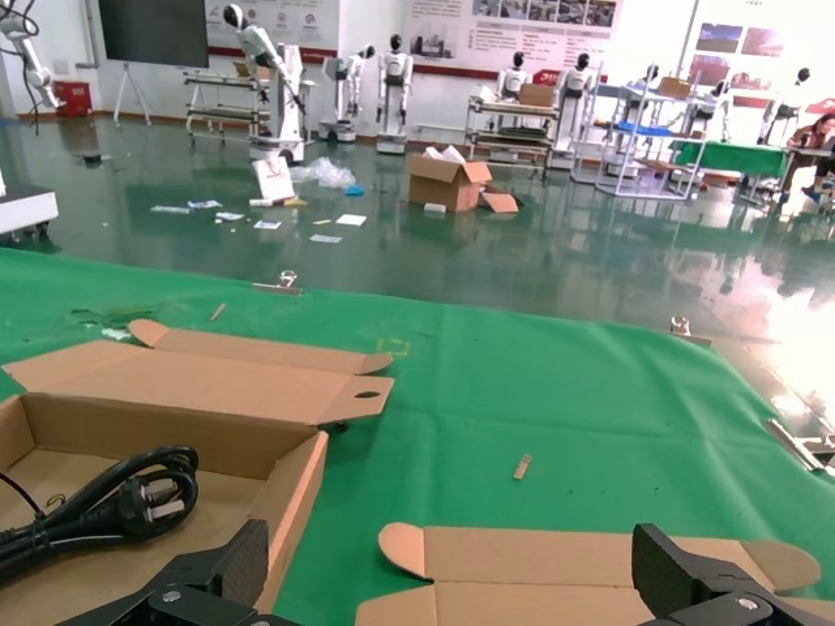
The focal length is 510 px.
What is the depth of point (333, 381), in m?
0.518
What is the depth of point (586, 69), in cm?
535.2
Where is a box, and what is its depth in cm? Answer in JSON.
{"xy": [535, 94], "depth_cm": 546.1}
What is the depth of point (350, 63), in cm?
563.1
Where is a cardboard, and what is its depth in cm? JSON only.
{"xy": [439, 181], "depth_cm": 414.5}
